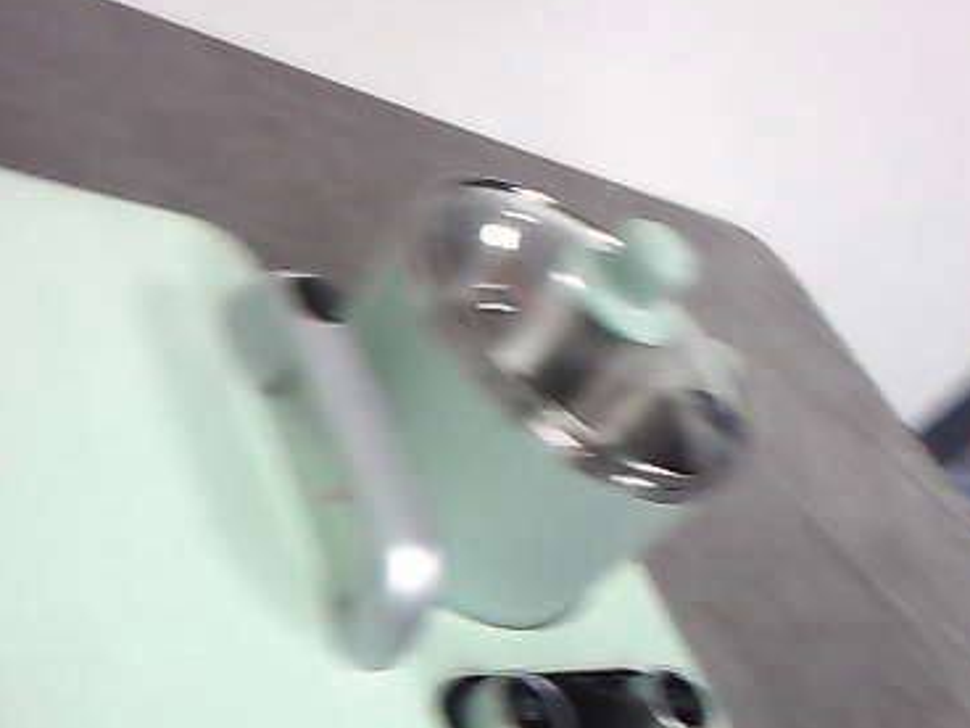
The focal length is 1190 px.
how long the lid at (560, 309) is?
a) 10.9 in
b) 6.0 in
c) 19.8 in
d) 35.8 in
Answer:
b
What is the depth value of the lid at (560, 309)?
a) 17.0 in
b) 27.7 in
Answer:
a
